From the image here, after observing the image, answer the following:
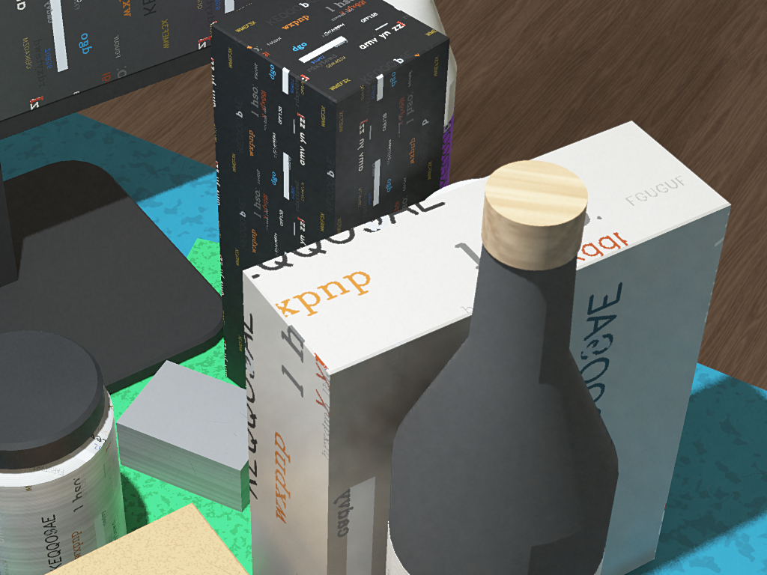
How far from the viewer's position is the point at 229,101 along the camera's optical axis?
739 millimetres

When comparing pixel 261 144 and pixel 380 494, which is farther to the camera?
pixel 261 144

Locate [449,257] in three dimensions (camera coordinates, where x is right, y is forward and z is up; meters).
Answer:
(0.024, 0.616, 0.011)

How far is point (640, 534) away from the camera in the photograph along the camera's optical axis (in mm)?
763

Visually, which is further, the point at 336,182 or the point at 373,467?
the point at 336,182

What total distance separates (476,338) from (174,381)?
315 millimetres

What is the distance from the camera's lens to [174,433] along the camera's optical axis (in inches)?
31.28

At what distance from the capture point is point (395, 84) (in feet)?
2.319

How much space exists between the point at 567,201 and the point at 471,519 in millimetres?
114

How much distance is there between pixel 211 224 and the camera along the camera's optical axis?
94.9 cm

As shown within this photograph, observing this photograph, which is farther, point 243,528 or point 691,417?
point 691,417

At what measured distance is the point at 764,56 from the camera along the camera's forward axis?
2606 mm

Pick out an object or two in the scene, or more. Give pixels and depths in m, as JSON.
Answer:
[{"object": "block", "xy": [189, 435], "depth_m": 0.794}]

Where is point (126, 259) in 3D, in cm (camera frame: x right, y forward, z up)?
(-13.5, 91.0, 1.5)

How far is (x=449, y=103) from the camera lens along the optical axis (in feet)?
2.704

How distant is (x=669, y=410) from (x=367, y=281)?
0.560 feet

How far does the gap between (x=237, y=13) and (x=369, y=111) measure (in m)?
0.075

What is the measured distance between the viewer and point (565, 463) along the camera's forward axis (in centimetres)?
54.8
